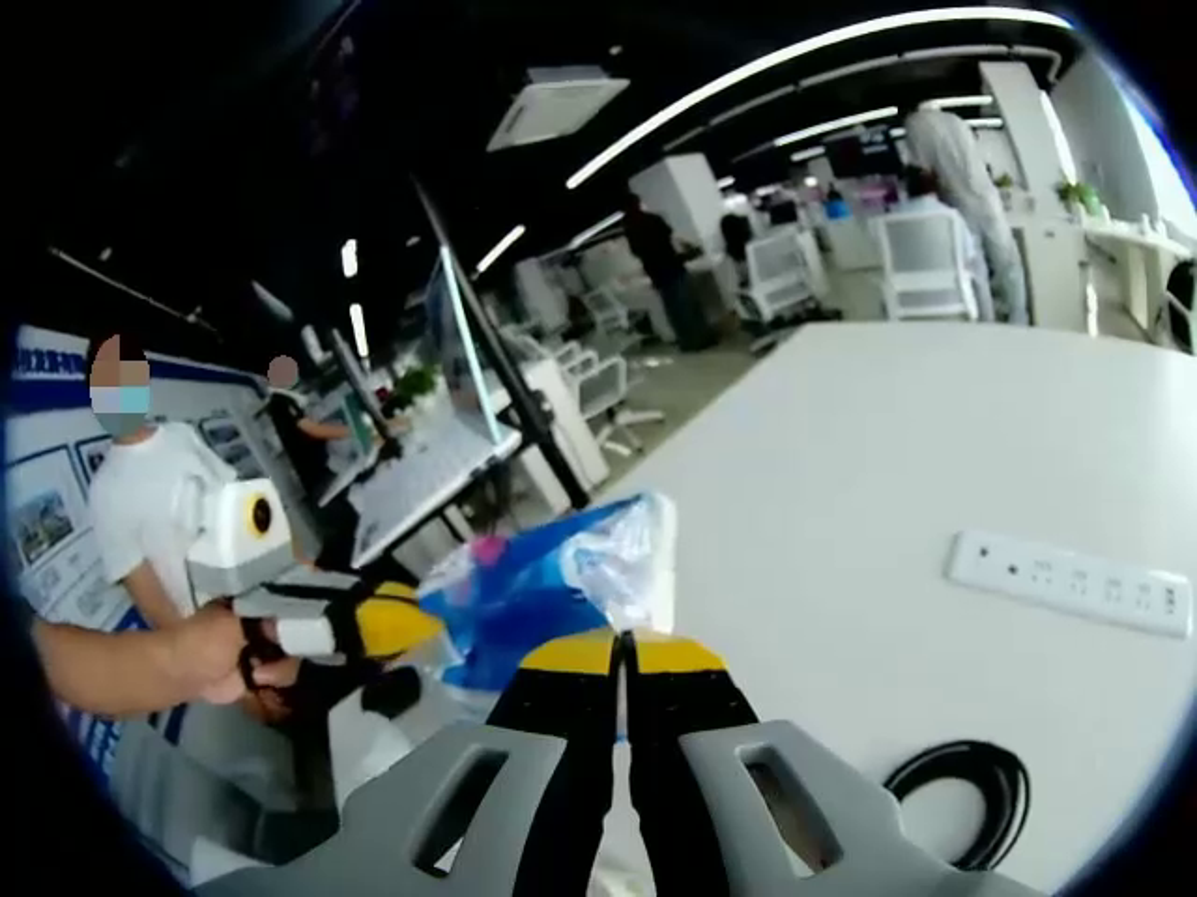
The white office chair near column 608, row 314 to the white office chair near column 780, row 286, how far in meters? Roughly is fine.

Straight line: 2.33 metres.

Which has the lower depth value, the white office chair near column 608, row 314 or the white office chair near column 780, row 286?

The white office chair near column 780, row 286, it seems.

